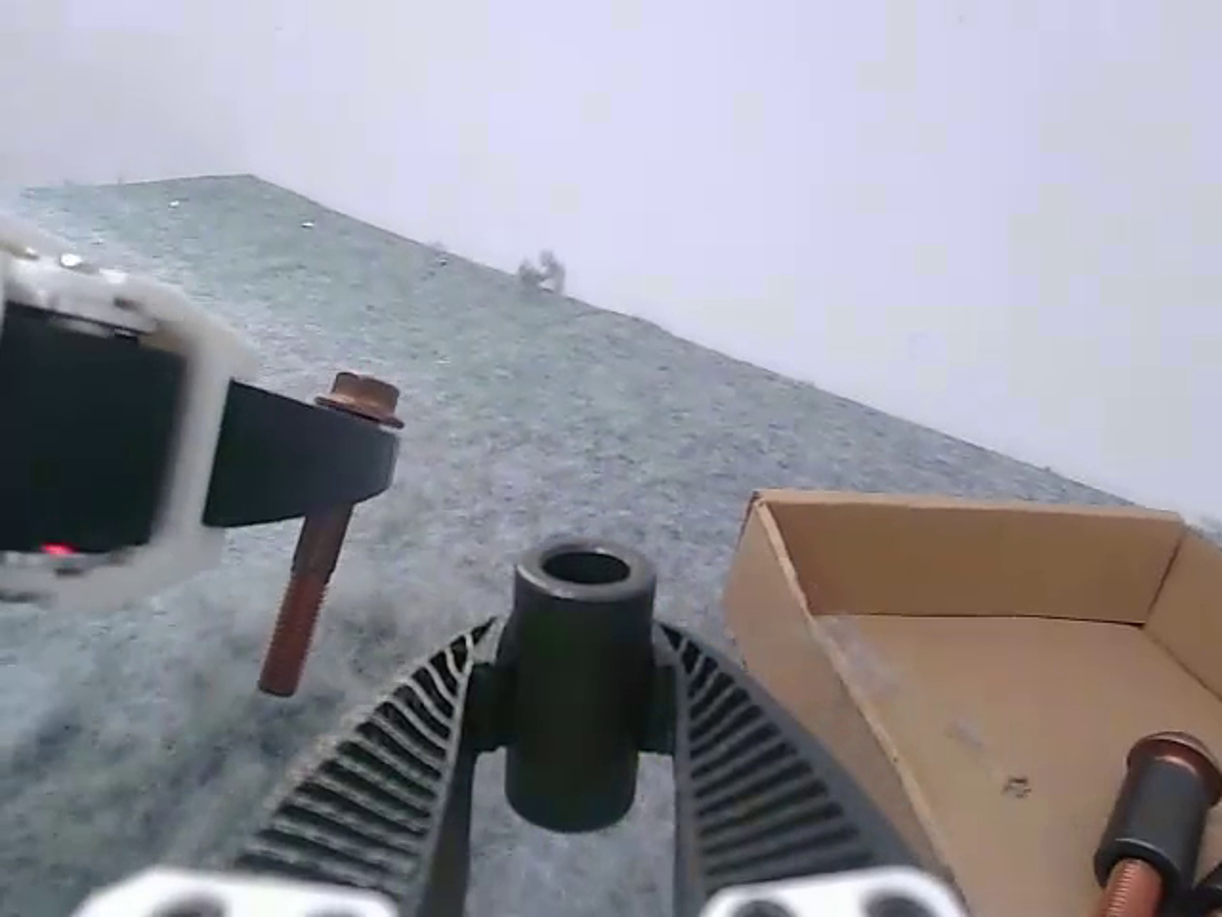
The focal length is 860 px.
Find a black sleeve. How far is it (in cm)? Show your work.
Location: (573, 723)
Endpoints: (552, 830), (600, 542)
Size in the image = √((600 - 552)² + (830 - 542)²) = 292 px
Real size ≈ 3.9 cm
Distance = focal length × real size / size in the image = 860 × 3.9 / 292 = 11.5 cm
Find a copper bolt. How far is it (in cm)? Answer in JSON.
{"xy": [302, 583], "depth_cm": 17.6}
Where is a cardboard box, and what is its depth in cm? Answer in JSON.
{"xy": [955, 558], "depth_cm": 25.3}
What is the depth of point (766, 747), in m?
0.093
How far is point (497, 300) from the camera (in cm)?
47.1
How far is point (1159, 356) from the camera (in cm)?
35.2
